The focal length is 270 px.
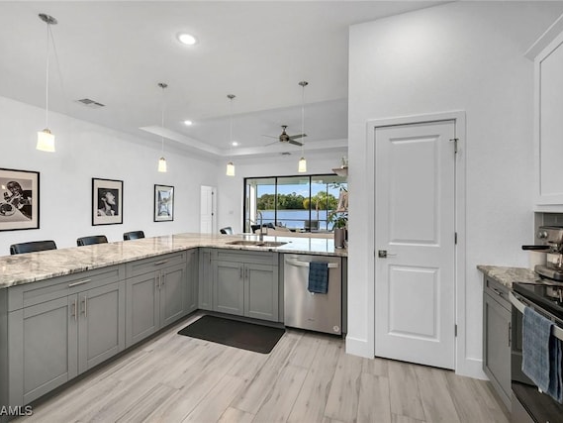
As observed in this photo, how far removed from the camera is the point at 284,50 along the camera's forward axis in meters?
2.77

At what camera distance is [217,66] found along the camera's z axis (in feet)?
10.3

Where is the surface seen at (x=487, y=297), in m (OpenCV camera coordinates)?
(1.56, 0.65, 2.03)

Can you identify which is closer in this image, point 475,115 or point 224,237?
point 475,115

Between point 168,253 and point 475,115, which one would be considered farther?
point 168,253

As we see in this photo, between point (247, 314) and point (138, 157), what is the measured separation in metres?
4.65

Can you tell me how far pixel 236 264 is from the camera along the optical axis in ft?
10.4

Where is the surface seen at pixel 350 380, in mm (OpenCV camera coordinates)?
(540, 1320, 2089)

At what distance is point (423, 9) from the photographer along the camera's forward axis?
7.47 ft

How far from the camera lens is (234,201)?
906 cm

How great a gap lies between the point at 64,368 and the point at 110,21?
9.27ft

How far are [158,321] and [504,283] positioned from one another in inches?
116

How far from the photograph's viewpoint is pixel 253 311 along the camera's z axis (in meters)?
3.09

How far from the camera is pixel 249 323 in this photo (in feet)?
10.3

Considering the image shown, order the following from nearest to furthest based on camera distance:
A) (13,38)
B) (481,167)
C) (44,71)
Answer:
(481,167), (13,38), (44,71)

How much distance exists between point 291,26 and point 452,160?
1.83m

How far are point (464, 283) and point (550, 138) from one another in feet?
3.89

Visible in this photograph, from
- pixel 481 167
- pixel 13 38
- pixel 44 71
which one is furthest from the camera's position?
pixel 44 71

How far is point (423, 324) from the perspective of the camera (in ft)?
7.44

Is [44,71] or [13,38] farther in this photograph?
[44,71]

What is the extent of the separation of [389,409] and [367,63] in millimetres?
2742

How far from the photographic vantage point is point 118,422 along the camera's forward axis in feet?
5.46

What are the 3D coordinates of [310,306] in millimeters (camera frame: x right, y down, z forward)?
(306, 1012, 2852)
